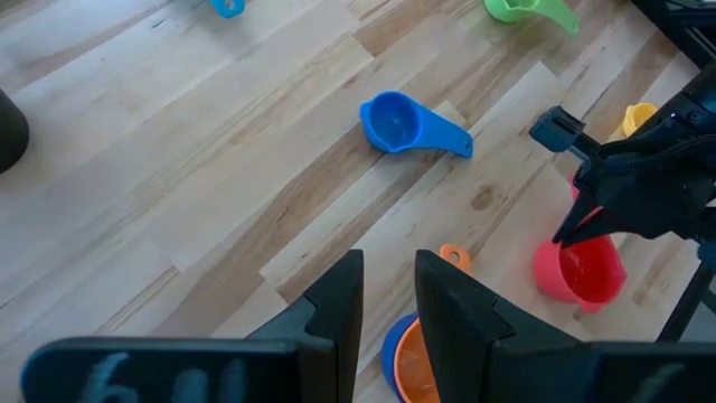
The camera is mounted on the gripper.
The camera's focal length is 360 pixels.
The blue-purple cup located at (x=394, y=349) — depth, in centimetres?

about 29.7cm

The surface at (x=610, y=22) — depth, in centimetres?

about 50.5cm

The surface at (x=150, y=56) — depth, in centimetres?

about 35.7cm

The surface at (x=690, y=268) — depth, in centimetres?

about 43.8cm

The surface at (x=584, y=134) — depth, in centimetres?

about 30.3cm

